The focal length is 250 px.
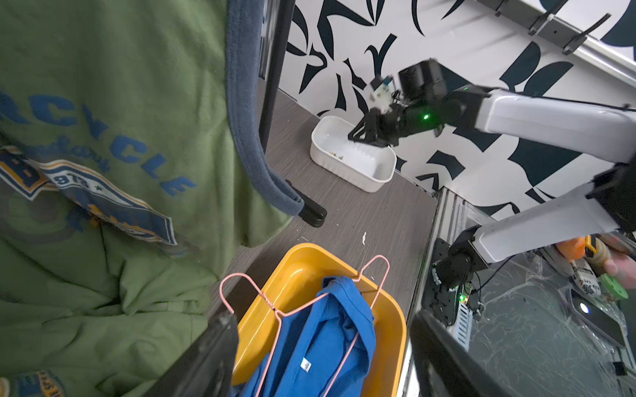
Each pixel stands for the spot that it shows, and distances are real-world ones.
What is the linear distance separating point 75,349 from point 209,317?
0.165 meters

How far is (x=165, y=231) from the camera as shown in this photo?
263 mm

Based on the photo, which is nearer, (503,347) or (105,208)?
(105,208)

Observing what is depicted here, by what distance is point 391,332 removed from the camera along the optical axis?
1.497 feet

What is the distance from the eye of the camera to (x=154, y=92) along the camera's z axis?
0.148 m

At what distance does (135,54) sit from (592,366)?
99.1 cm

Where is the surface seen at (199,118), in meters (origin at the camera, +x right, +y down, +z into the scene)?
(-0.078, -0.050, 0.163)

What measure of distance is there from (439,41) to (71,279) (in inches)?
31.46

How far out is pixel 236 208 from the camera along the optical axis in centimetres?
25.7

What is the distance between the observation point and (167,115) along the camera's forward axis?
0.160 m

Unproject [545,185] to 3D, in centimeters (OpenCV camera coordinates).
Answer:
(62.1, -3.5, 66.9)

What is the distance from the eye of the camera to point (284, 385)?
361 mm

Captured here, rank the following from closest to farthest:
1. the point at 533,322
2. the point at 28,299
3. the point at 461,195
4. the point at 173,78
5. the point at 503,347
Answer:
the point at 173,78
the point at 28,299
the point at 503,347
the point at 533,322
the point at 461,195

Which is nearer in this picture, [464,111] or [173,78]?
[173,78]

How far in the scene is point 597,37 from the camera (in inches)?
18.17

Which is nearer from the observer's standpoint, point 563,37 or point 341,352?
point 341,352

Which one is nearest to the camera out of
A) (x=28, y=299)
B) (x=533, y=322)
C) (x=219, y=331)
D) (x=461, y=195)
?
(x=219, y=331)

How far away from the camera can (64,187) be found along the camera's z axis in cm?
22.6

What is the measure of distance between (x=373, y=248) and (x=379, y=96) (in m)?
0.331

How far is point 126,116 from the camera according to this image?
0.159 metres

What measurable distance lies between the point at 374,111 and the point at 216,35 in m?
0.446

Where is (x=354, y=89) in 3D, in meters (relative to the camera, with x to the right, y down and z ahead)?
(0.115, -0.322, 0.760)

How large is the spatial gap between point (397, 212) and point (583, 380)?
20.78 inches
